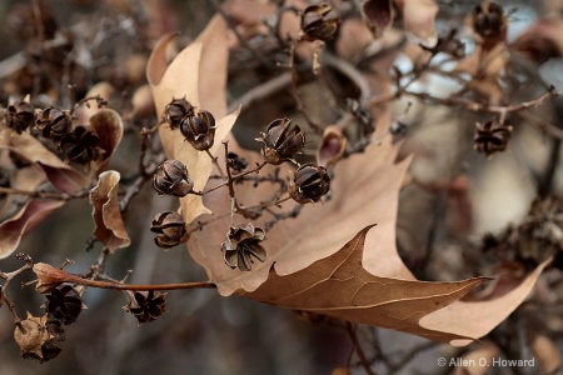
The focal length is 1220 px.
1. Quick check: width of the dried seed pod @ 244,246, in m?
I'd estimate 0.011m.
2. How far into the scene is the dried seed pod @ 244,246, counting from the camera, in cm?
It's about 30.1cm away.
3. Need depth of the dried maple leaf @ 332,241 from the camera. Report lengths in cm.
That's 33.7cm.
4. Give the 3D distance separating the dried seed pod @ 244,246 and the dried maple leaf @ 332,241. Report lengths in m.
That's roughly 0.043m.
